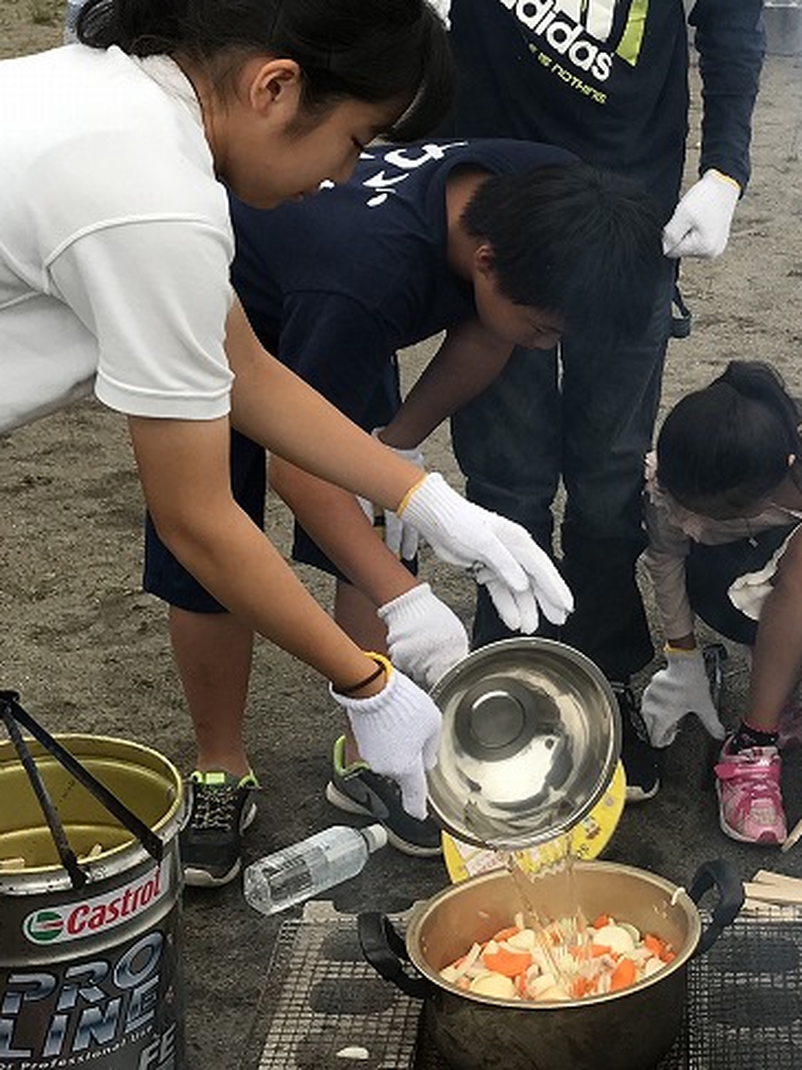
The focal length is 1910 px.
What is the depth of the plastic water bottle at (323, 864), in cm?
329.5
